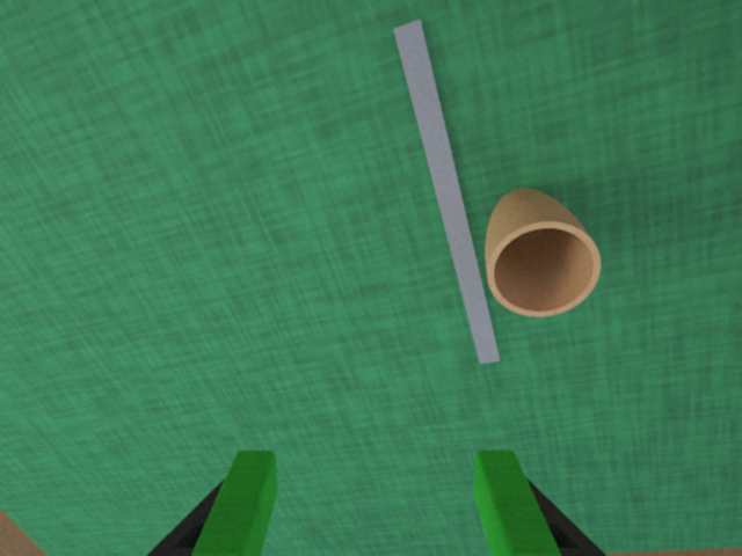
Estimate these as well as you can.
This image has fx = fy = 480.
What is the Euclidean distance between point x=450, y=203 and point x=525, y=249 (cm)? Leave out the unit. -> 6.1
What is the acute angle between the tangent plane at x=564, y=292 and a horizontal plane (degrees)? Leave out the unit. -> 89
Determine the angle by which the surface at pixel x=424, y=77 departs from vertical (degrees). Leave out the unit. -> 90
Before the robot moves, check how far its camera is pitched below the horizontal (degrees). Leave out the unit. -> 59
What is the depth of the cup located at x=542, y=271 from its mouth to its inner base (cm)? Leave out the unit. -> 7.7
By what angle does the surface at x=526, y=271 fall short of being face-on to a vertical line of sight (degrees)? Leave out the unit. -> 83
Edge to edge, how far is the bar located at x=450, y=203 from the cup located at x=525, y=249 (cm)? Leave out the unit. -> 1.7
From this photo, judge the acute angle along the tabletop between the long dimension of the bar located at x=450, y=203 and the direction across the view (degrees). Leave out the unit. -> 72
